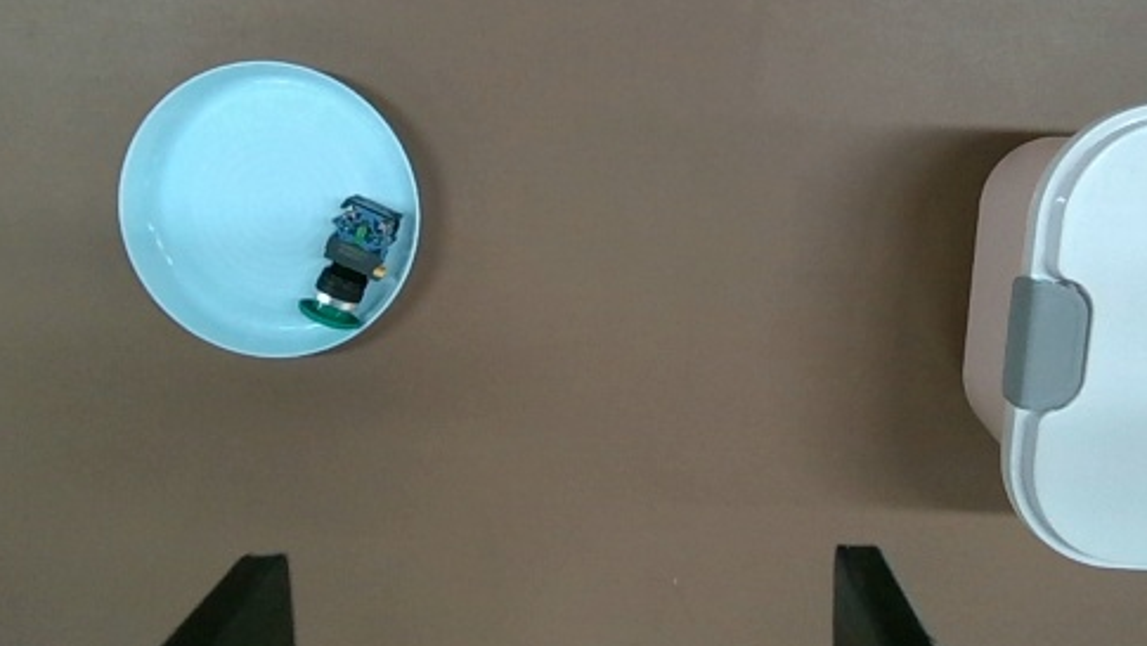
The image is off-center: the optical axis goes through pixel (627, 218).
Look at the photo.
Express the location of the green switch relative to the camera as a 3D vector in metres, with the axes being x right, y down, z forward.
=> (-0.168, 0.036, 0.564)
